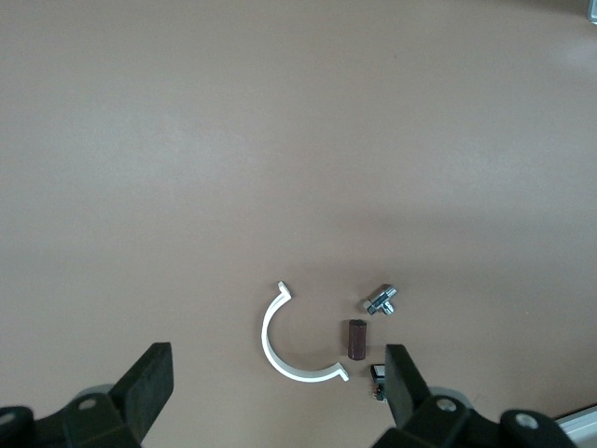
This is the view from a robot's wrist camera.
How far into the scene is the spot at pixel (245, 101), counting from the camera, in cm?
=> 56.2
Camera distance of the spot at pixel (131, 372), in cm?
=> 12.3
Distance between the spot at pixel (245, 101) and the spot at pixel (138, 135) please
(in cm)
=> 17.6
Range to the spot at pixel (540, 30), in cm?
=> 56.8
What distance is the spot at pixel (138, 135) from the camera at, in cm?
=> 56.1
